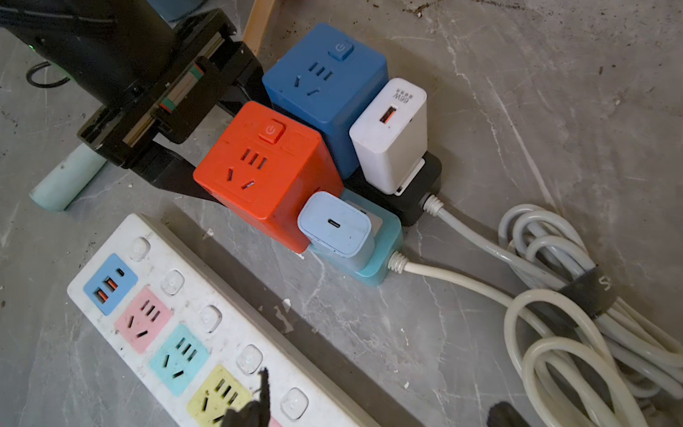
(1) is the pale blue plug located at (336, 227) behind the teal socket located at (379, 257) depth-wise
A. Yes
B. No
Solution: B. No
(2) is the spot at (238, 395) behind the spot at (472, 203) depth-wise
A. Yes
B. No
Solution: B. No
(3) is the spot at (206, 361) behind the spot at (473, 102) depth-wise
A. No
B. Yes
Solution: A. No
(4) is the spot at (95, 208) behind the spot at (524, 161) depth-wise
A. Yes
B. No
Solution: A. Yes
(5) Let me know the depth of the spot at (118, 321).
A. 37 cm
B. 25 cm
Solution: B. 25 cm
